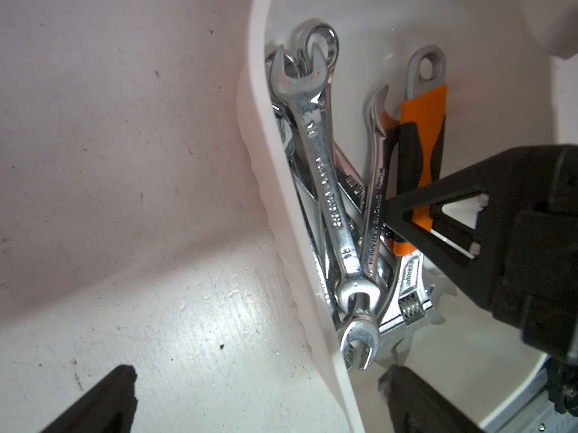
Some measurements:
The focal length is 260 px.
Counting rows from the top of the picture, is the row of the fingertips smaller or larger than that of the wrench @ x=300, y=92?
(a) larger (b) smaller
(a) larger
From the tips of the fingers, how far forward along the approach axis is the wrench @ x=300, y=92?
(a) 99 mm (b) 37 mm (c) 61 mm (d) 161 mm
(a) 99 mm
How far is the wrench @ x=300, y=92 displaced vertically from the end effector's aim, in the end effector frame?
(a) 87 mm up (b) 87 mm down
(a) 87 mm up
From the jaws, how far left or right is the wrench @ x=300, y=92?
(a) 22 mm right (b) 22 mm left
(a) 22 mm right
